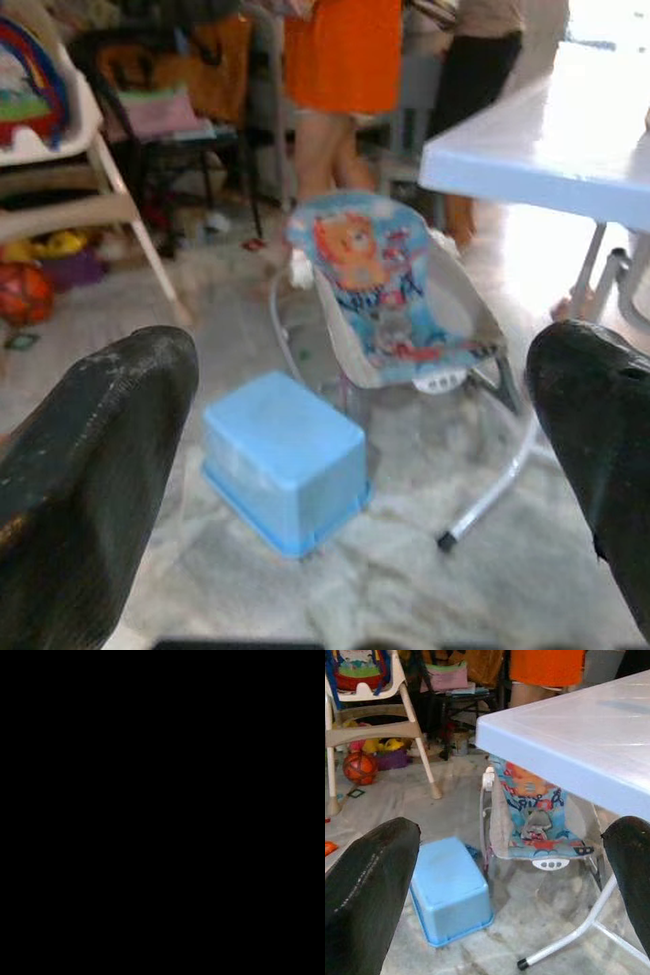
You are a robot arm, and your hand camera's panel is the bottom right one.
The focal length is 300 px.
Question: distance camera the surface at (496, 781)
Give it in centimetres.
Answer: about 113.0cm

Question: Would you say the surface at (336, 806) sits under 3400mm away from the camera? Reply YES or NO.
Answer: YES

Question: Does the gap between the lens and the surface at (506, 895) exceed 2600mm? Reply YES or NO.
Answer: NO

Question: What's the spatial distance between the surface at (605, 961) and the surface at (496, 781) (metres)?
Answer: about 0.689m

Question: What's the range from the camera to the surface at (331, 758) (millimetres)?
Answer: about 1394mm

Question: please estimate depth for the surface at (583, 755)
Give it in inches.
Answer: about 12.8in

